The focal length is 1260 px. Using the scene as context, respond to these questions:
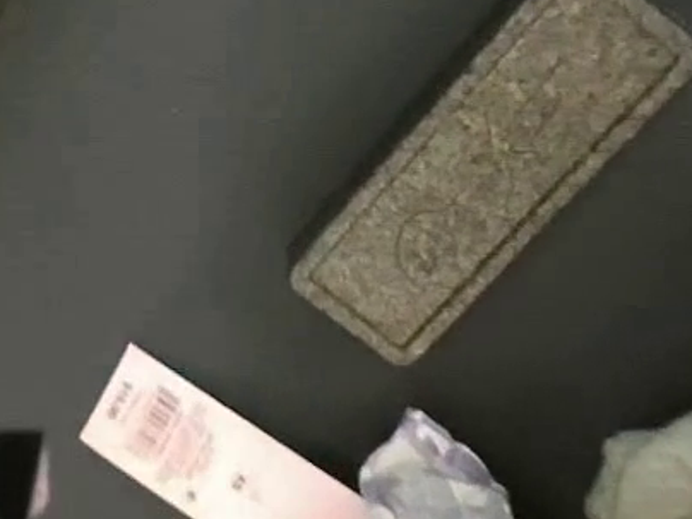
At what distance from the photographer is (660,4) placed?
395 millimetres

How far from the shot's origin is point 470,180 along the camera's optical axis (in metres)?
0.401

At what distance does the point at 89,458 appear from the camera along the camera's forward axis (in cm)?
44.3

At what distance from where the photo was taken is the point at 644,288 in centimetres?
42.3

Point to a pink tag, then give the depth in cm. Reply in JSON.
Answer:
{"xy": [228, 473], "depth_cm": 44.1}

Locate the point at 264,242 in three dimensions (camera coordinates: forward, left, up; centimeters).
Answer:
(42.0, 2.8, 0.6)

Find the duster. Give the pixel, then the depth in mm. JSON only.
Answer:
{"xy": [495, 160], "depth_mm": 398}

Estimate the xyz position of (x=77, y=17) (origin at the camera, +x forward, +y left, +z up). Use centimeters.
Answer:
(40.0, 8.7, 7.8)

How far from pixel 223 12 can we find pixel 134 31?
2.9cm

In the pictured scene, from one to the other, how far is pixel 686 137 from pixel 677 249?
0.036m

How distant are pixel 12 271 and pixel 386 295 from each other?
0.128 m

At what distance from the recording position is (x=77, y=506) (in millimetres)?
449

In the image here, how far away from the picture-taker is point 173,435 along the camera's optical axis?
1.437 feet

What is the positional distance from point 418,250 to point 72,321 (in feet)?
0.398

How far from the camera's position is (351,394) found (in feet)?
1.432

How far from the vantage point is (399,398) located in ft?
1.431
